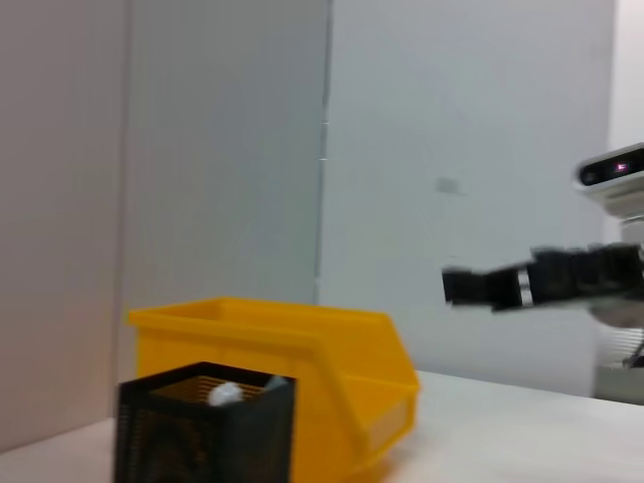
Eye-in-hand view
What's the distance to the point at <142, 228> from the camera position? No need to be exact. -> 0.64 m
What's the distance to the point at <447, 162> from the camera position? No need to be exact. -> 0.88 m
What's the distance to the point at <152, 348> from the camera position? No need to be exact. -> 0.51 m
